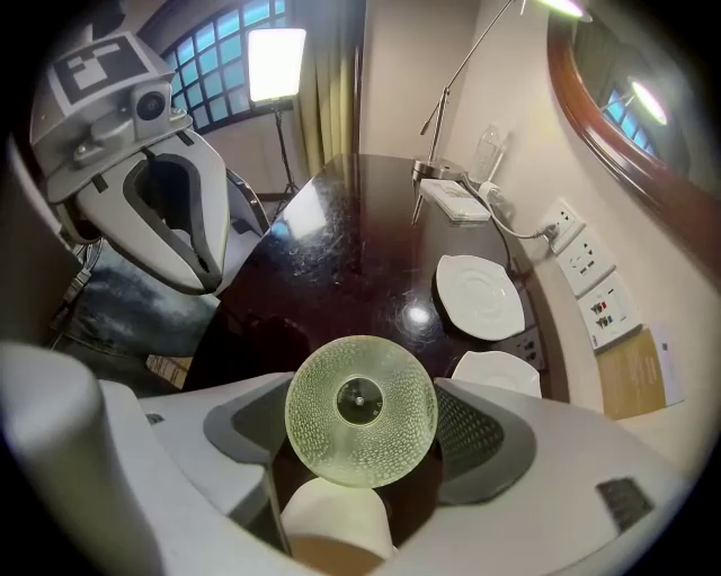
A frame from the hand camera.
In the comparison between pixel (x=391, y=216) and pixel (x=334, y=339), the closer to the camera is pixel (x=334, y=339).
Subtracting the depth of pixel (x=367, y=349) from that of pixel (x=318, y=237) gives 18 centimetres.
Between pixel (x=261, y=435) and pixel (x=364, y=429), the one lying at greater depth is pixel (x=364, y=429).
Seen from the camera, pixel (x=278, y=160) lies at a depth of 129 centimetres.
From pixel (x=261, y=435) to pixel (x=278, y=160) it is 196 centimetres.
